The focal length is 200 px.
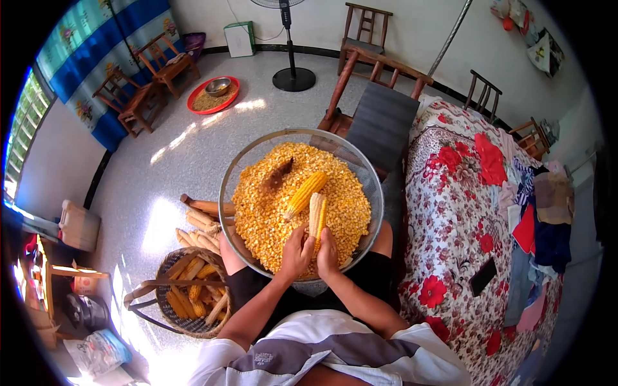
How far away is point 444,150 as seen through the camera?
632 millimetres

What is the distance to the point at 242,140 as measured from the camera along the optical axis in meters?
1.220

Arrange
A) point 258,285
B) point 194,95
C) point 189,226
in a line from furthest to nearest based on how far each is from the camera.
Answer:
point 194,95 > point 189,226 > point 258,285

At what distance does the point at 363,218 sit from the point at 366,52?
67.1 cm

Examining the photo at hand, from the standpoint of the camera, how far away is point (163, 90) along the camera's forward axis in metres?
1.244

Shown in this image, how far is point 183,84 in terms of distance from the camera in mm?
1456

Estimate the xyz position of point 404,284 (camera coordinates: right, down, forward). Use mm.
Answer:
(372, 342, 634)

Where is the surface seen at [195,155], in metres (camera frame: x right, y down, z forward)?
(-0.768, -0.273, 1.195)

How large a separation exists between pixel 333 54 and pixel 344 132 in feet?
4.173

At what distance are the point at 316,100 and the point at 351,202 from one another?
3.386 feet

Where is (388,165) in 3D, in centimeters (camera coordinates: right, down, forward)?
(34.0, -12.2, 78.2)

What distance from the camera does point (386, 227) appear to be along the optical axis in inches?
23.97

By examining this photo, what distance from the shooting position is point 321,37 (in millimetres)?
1436

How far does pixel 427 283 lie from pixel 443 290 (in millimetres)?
70

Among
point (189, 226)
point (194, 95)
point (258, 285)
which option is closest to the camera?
point (258, 285)

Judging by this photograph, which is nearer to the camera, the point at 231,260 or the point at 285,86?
the point at 231,260

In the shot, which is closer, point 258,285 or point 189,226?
point 258,285

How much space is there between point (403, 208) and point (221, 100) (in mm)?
1501

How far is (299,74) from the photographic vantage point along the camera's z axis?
1.402m

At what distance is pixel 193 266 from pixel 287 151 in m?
0.640

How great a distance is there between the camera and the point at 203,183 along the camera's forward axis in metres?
1.109

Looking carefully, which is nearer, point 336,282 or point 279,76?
point 336,282

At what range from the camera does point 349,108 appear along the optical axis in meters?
1.377
